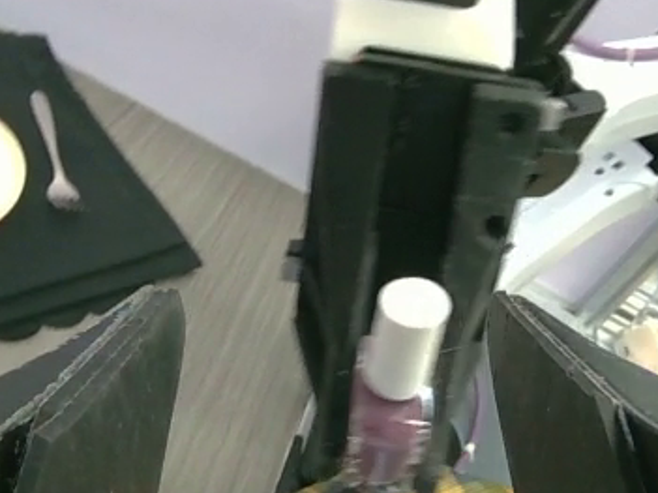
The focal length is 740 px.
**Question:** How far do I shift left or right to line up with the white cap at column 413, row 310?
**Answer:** right 1.8 centimetres

